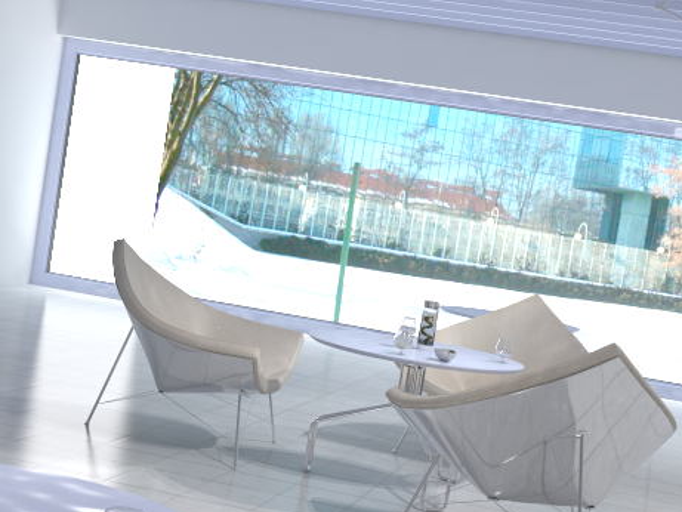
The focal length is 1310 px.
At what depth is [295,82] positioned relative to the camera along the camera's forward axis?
10.2 meters

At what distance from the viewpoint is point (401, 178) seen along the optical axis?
1166cm

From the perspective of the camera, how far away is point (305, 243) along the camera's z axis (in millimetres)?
11878

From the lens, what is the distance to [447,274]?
11.6 m

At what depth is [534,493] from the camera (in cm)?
397

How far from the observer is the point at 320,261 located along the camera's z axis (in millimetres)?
11842

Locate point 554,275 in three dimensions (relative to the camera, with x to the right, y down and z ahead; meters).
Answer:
(1.85, 0.17, 11.33)

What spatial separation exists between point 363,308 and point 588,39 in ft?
11.3

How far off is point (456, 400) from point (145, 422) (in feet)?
6.72

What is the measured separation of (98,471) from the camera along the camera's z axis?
4.50 m

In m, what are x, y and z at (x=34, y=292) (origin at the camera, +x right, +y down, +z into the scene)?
(-2.33, 0.28, 10.12)

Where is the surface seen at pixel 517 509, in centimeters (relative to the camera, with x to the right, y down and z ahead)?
(66, 95, 488)

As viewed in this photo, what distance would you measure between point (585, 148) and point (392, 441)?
5907 millimetres

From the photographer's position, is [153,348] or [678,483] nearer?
[153,348]

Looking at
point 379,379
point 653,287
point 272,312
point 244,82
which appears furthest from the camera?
point 244,82

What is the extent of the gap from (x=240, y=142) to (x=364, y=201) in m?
1.28

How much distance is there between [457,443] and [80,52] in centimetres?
749

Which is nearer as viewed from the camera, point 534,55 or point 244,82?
point 534,55

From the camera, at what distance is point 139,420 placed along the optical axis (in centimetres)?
552

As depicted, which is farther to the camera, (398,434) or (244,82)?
(244,82)

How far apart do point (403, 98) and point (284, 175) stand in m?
2.21

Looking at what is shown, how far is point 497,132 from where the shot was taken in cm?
1145

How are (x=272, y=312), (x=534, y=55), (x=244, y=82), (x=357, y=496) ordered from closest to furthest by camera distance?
(x=357, y=496)
(x=534, y=55)
(x=272, y=312)
(x=244, y=82)
